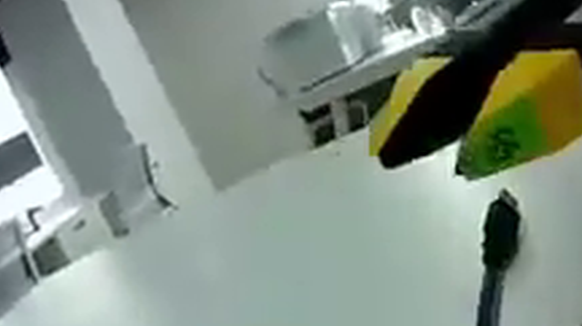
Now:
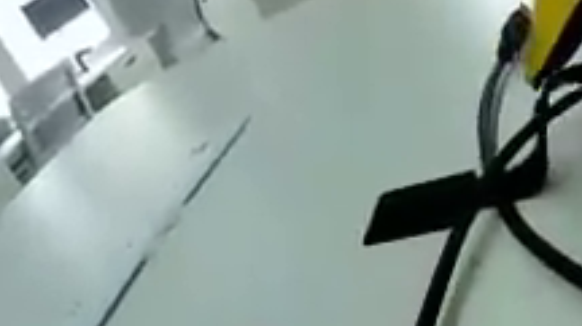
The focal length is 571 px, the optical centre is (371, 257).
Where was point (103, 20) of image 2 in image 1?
[56, 177]
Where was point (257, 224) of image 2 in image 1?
out of view
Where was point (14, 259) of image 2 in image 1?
out of view
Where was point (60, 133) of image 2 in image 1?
[6, 295]
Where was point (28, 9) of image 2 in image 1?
out of view
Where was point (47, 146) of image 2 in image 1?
out of view
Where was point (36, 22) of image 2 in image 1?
out of view
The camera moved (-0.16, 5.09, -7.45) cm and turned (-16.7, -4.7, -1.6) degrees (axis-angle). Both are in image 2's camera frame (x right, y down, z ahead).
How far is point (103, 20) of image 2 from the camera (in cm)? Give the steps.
In image 1: (56, 177)
Lens distortion: too large to triangulate
Depth ≈ 491.6 cm
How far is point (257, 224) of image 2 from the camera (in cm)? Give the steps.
In image 1: out of view, so can't triangulate
Depth ≈ 29.3 cm
